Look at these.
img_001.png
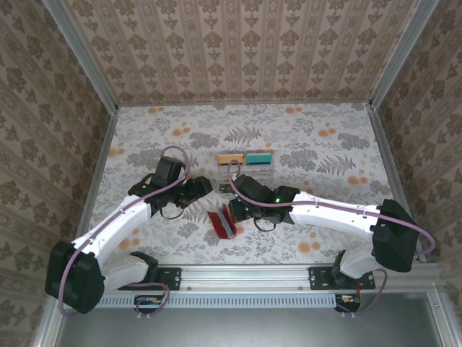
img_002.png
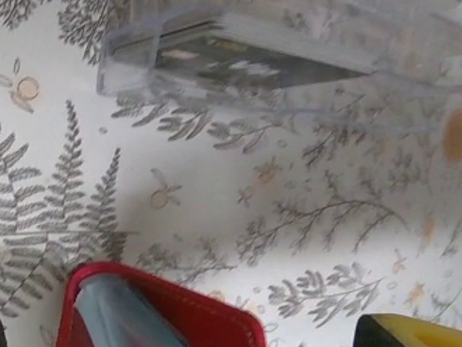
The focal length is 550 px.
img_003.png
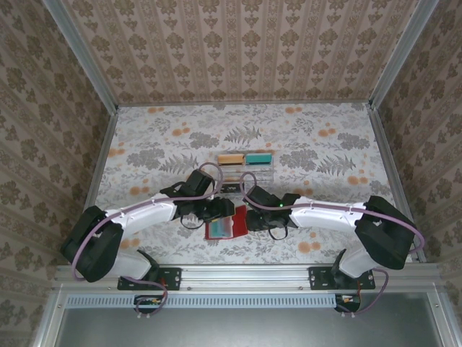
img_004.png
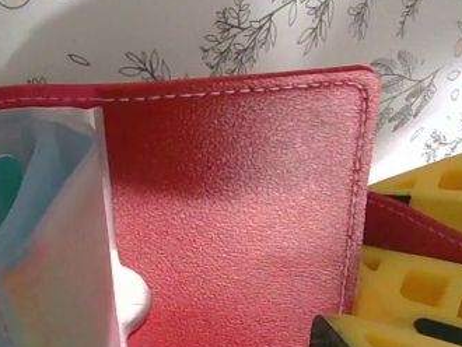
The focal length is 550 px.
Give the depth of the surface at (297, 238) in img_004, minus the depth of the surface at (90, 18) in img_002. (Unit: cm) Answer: -5.7
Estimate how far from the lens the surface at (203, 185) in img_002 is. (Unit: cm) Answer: 24.1
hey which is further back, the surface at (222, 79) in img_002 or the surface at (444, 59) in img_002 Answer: surface at (444, 59) in img_002
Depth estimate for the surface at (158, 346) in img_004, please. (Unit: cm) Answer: 13.6
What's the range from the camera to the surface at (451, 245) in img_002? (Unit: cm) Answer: 42.5
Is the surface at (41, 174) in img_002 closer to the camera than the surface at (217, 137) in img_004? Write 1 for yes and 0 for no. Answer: 0
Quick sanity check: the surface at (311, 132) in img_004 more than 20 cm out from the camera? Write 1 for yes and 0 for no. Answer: 0
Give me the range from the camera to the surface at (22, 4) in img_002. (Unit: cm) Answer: 17.0
